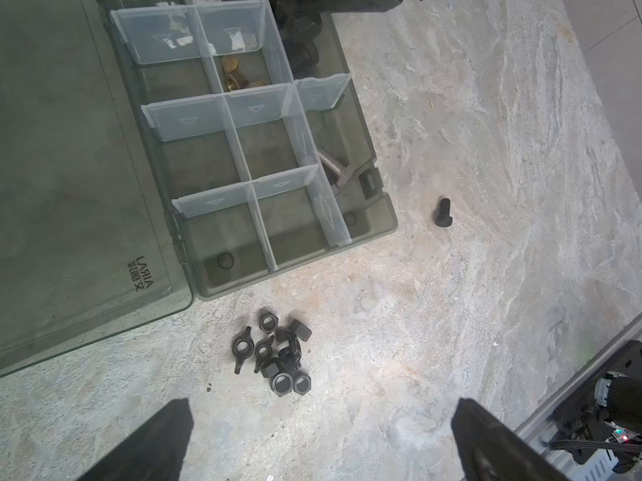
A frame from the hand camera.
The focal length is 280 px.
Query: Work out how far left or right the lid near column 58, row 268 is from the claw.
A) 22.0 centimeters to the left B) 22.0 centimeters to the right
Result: A)
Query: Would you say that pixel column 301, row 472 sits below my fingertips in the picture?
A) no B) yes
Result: B)
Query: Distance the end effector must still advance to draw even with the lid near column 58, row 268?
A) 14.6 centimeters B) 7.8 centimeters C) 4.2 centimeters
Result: A)
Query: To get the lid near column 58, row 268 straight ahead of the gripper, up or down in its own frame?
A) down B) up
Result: A)
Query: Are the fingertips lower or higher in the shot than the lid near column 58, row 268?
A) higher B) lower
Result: B)
